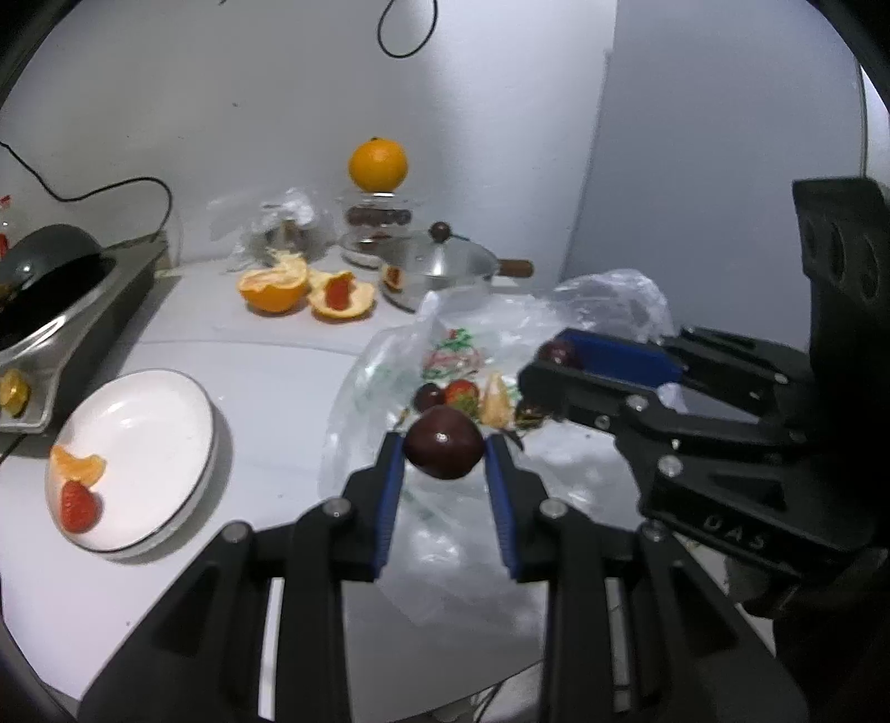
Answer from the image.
Give a pixel on an orange segment, and its distance along the optical axis in m.
(x=495, y=405), 0.284 meters
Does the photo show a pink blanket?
No
What would you say the width of the dark red cherry at (x=444, y=449) is (m)? Reply in plain English.
A grasp on the dark red cherry at (x=444, y=449) requires a jaw opening of about 0.026 meters.
